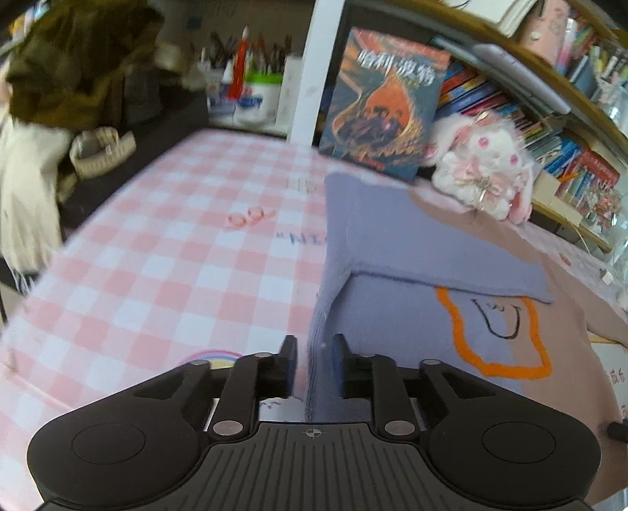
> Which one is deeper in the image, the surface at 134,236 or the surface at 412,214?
surface at 412,214
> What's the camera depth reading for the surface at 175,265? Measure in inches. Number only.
8.9
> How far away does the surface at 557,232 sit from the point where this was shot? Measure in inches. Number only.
21.3
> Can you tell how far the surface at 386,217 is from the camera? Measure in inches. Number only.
12.6
